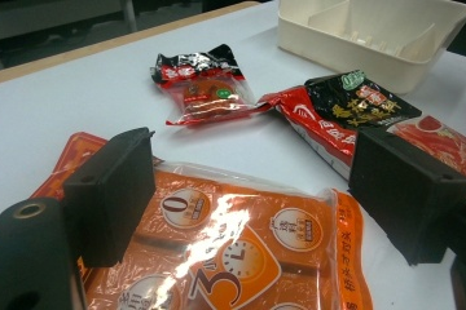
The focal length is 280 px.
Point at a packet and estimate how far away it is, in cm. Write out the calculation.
Location: (199, 78)
Edge pixels: (164, 91), (243, 78)
Apparent size = sqrt((243 - 164)**2 + (91 - 78)**2) = 80 px
True size ~ 10.3 cm
Depth = focal length * true size / apparent size = 280 * 10.3 / 80 = 36.0 cm
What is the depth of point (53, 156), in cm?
26.1
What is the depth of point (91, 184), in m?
0.069
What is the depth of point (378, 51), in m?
0.349
